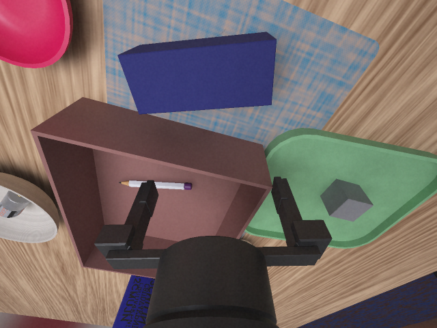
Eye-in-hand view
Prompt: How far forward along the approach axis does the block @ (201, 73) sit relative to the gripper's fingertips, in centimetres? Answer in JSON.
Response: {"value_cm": 2.0}

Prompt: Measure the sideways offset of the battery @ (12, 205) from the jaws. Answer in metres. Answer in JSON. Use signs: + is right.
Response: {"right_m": -0.258}

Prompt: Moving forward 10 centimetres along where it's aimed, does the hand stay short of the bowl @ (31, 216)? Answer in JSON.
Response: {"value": false}

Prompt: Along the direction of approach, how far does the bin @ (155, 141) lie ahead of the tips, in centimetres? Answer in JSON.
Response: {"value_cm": 2.2}

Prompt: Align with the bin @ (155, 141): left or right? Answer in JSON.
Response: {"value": "left"}

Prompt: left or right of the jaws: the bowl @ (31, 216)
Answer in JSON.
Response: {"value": "left"}

